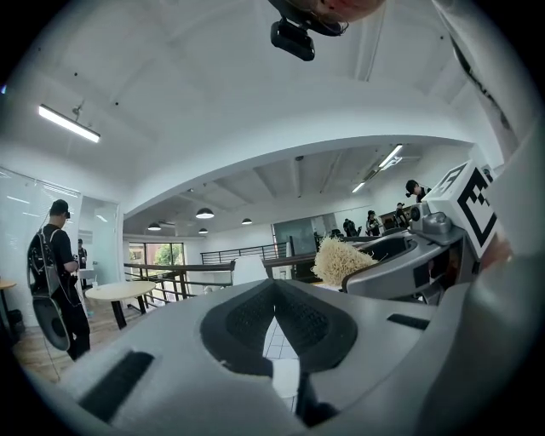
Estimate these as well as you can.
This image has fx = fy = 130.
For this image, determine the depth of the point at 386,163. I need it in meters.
The camera is 3.265 m from the point at 386,163.

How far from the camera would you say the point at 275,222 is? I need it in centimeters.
Estimated at 630.7 cm.

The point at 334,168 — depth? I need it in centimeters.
That's 422.0 cm.

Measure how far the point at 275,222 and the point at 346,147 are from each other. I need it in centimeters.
About 514.2 cm, straight-line.

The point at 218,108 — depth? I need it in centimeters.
162.9 cm, roughly.

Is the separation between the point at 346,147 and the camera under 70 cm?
no

